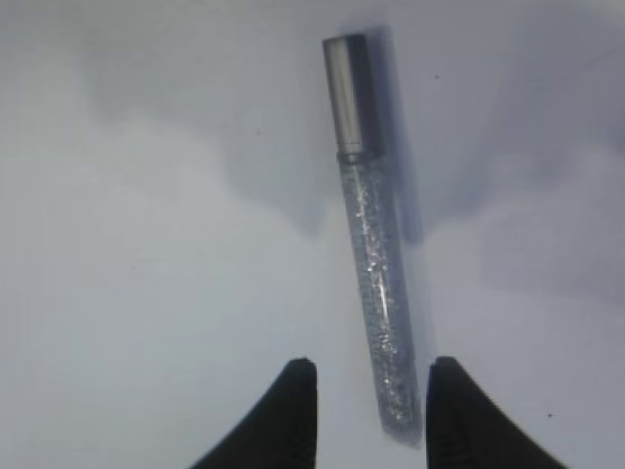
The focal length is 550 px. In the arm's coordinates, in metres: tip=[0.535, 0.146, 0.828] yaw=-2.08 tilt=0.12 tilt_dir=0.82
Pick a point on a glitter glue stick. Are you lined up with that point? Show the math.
Glitter glue stick: pixel (371, 246)
Going straight down, the gripper lands at: (387, 300)
Error right in the image ≈ -0.005 m
Error up in the image ≈ 0.017 m
Image right, in the arm's axes = (cos(yaw), sin(yaw)) = (cos(-2.08), sin(-2.08)) = (-0.487, -0.873)
Image up, in the arm's axes = (-sin(yaw), cos(yaw)) = (0.873, -0.487)
Move = error right · image right + error up · image up = -0.005 · (-0.487, -0.873) + 0.017 · (0.873, -0.487) = (0.017, -0.004) m
Goal = tip + move = (0.535, 0.146) + (0.017, -0.004) = (0.552, 0.142) m
Distance to move = √(0.017² + (-0.004)²) = 0.017 m
Lined up (within 0.02 m)? 0.017 < 0.02, so yes
